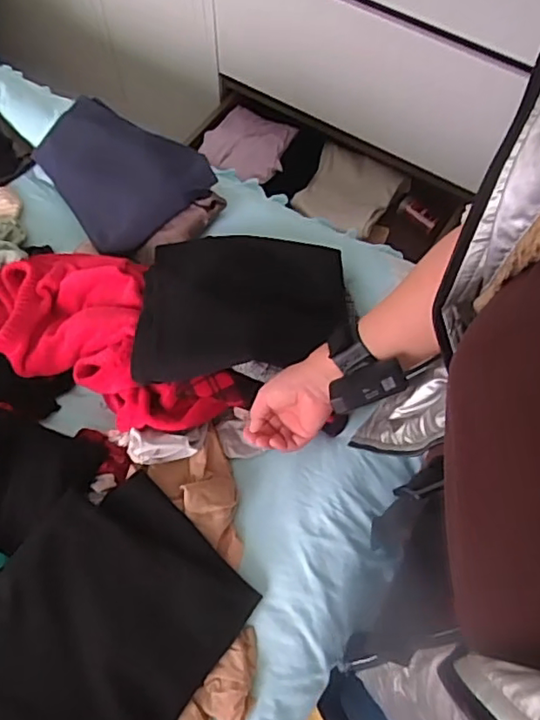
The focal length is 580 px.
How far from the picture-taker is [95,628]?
2.170 ft

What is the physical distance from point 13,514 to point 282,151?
1255 mm

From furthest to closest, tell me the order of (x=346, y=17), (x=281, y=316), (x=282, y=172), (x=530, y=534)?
1. (x=282, y=172)
2. (x=346, y=17)
3. (x=281, y=316)
4. (x=530, y=534)

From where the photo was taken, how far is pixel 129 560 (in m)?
0.70

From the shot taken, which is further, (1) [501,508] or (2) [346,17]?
(2) [346,17]

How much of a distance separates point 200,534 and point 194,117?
150.0 cm

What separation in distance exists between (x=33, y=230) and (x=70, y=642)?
0.74 metres

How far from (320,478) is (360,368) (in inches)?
11.52

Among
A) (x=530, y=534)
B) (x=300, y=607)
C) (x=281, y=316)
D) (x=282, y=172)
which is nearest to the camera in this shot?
(x=530, y=534)

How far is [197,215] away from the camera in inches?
38.84

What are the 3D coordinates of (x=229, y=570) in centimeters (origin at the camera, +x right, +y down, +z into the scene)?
(-5.3, 27.4, 73.9)

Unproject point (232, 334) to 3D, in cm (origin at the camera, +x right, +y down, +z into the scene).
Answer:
(-5.5, -3.7, 86.6)

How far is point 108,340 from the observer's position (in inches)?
32.86

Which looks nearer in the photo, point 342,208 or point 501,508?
point 501,508

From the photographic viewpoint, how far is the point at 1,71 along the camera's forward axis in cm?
126.5

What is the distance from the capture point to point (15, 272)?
90.6 centimetres

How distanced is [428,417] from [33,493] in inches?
21.10

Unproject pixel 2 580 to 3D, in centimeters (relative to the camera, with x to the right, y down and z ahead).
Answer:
(-30.8, 25.4, 65.4)

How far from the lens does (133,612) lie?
68.1 cm

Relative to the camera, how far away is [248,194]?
1.09 m

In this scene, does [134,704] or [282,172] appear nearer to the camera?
[134,704]

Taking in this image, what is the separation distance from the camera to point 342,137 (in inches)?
65.62

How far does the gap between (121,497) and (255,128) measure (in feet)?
4.23
